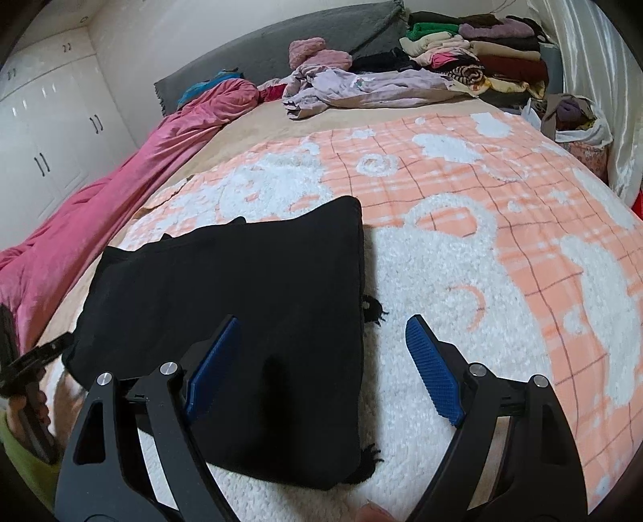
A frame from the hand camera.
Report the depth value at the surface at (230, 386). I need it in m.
The surface at (230, 386) sits about 0.142 m away.
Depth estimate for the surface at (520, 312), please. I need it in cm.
Maybe 13.3 cm.
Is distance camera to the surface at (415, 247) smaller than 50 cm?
yep
